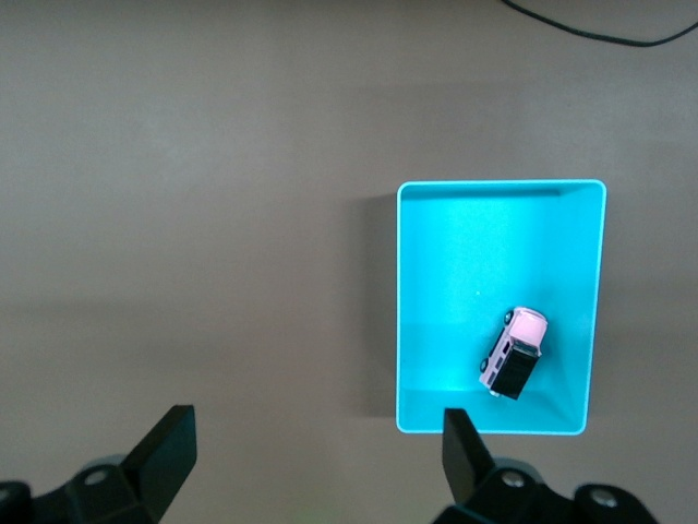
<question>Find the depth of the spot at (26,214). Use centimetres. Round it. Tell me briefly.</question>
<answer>65 cm, roughly.</answer>
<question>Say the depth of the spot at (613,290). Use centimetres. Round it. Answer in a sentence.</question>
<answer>It's about 61 cm away.</answer>
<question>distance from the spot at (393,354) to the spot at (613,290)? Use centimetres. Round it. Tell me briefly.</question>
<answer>34 cm or so.</answer>
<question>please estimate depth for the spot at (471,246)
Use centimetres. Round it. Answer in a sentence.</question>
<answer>The camera is 61 cm from the spot at (471,246).</answer>
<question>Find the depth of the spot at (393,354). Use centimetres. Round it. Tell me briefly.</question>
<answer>65 cm or so.</answer>
